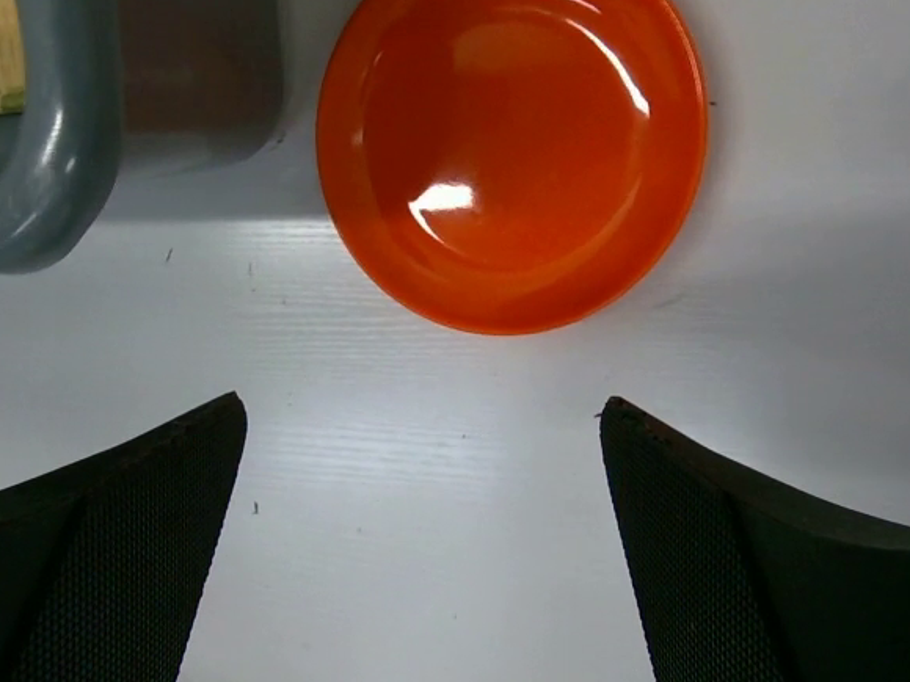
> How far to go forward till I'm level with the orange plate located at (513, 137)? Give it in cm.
The orange plate located at (513, 137) is 13.9 cm ahead.
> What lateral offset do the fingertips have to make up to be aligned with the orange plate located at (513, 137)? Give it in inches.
Maybe 1.3 in right.
